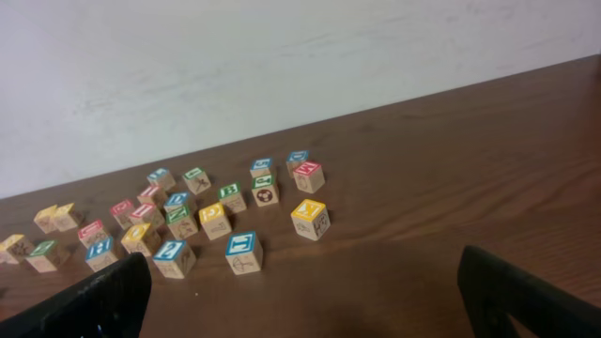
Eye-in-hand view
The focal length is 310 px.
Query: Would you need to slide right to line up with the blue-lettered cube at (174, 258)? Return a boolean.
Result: False
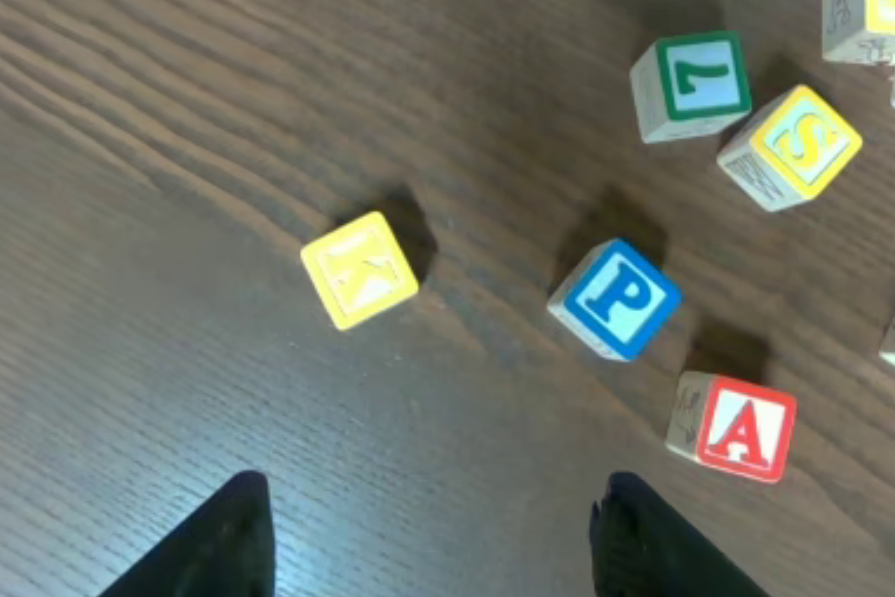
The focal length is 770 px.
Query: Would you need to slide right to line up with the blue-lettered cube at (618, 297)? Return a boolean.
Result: True
